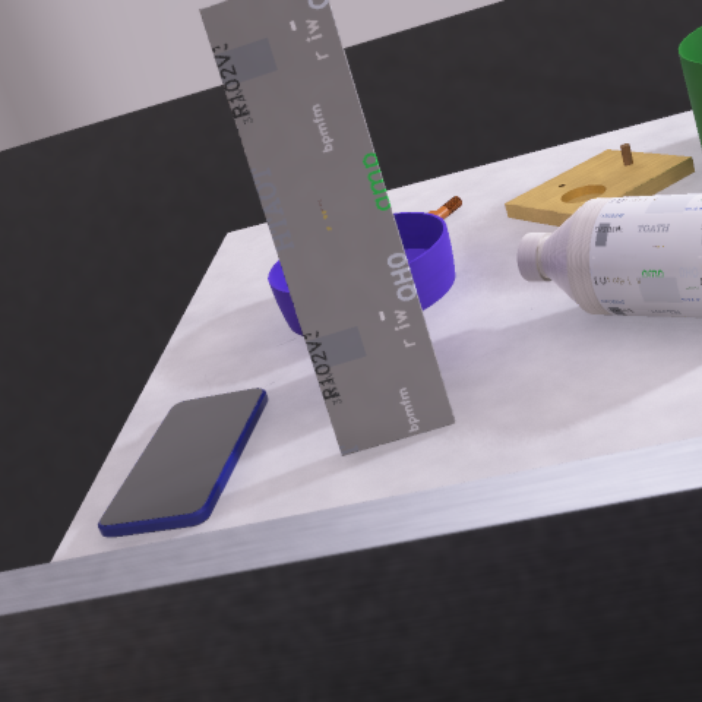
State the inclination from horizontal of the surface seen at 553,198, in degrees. About 1°.
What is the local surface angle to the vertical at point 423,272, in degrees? About 3°.
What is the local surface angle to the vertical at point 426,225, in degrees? About 2°.
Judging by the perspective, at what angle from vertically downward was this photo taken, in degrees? About 66°.
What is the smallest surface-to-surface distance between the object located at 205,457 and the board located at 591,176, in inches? About 10 inches.
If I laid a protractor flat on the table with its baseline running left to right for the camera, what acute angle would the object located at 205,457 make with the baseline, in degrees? About 79°.
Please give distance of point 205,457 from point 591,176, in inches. About 16 inches.
